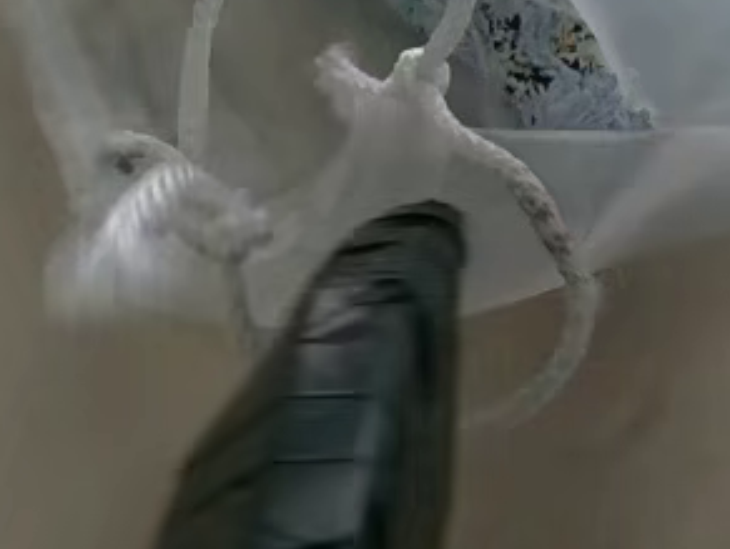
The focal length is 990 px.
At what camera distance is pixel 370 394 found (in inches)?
2.61

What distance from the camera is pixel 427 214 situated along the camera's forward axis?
0.285ft

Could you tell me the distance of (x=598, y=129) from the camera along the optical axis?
10.6 centimetres

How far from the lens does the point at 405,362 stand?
6.9cm

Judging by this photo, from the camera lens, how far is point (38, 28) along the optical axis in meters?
0.124

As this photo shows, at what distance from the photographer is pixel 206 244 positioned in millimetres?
98

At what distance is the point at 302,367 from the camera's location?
0.069 metres

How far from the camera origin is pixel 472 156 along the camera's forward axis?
0.324ft
